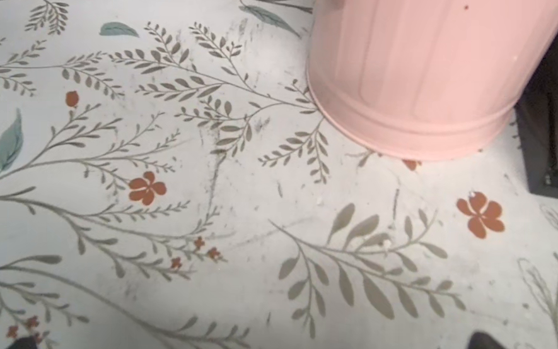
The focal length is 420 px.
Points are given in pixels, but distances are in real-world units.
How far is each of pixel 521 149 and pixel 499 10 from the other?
0.08 metres

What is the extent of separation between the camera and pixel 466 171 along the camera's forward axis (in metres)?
0.17

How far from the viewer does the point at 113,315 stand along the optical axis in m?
0.14

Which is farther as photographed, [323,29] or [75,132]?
[75,132]

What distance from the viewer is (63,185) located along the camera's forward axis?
0.555ft

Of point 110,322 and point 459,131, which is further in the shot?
point 459,131

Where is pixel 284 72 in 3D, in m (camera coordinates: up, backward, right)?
(0.047, -0.202, 0.002)

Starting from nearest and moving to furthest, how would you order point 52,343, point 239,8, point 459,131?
1. point 52,343
2. point 459,131
3. point 239,8

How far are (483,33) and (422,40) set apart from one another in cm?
1.7

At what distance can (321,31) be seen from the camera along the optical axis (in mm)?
158

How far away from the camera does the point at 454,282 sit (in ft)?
0.50

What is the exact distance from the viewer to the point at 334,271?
0.15 m

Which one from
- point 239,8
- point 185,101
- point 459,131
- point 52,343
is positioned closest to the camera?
point 52,343

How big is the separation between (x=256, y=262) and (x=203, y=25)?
12.7 centimetres

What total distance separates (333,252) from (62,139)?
12.3cm

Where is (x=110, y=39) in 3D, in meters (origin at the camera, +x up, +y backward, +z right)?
(0.068, -0.214, -0.091)

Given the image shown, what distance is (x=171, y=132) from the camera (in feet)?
0.60

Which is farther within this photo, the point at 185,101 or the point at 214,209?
the point at 185,101

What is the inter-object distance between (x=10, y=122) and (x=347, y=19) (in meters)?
0.16

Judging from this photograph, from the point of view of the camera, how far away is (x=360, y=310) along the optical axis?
0.15 metres

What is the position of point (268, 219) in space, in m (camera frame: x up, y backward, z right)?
(-0.015, -0.162, -0.005)

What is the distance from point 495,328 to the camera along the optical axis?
145 mm

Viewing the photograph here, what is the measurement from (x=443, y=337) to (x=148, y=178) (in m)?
0.12
